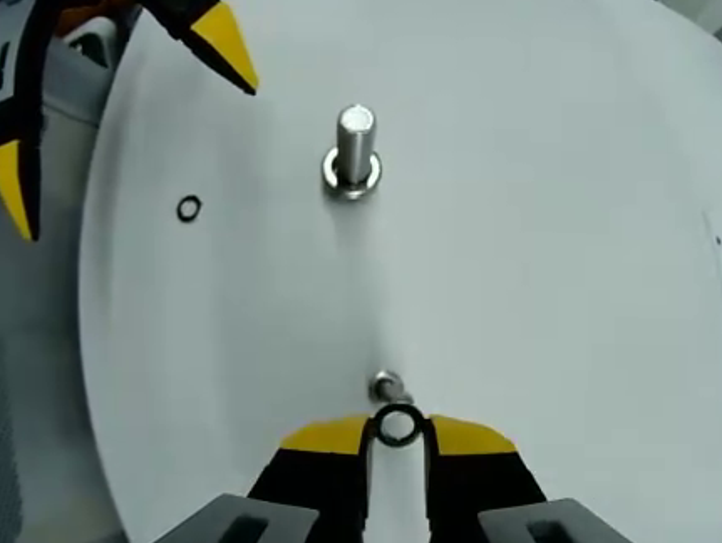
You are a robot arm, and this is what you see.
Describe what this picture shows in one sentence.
A gripper with yellow and black fingers holds a small dark ring near a small metal bolt on a round white surface, with a larger bolt standing further away and another dark ring lying to the left.

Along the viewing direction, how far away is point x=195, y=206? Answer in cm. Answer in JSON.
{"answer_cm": 21.2}

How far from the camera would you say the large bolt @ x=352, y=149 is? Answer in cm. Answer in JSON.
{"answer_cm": 16.9}

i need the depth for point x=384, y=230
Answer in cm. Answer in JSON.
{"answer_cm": 21.5}

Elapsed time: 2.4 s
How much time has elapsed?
The elapsed time is 2.4 s.

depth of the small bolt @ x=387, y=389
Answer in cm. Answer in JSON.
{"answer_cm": 18.7}

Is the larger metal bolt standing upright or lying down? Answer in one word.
Upright

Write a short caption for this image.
A gripper holding a small black ring over a white table with two metal bolts.

